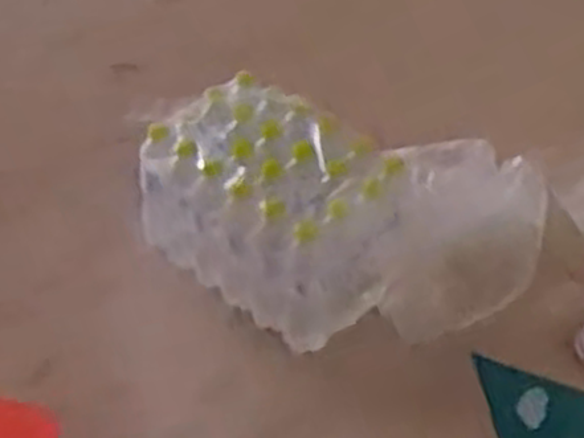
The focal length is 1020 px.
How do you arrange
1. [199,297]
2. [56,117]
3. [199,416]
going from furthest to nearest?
[56,117] → [199,297] → [199,416]

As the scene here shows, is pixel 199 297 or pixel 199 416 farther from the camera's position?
pixel 199 297

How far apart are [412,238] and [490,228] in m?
0.122

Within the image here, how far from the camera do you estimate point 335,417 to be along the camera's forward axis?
1451mm

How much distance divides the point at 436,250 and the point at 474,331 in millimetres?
136

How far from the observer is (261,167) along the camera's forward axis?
1.489 meters

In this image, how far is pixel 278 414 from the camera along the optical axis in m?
1.454

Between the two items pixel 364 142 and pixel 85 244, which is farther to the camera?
pixel 85 244

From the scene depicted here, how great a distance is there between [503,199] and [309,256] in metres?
0.314

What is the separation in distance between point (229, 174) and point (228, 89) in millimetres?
207

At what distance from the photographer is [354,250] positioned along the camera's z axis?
1553 mm

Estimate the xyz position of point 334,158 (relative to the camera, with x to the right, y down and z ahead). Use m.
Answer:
(0.063, -0.091, 1.519)

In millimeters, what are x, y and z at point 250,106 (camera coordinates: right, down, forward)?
(-64, -176, 1582)

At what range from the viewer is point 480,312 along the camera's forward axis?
1563mm

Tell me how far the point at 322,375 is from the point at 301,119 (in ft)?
1.270

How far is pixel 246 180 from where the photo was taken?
146.4 centimetres

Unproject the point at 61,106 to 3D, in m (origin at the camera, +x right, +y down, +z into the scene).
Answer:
(-0.448, -0.219, 1.968)

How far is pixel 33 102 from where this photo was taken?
6.472ft

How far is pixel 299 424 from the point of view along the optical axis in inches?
56.82

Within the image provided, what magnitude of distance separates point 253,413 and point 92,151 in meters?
0.650

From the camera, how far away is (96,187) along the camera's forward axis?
183.8cm

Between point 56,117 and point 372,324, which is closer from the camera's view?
point 372,324

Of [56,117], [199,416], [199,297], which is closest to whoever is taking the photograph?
[199,416]
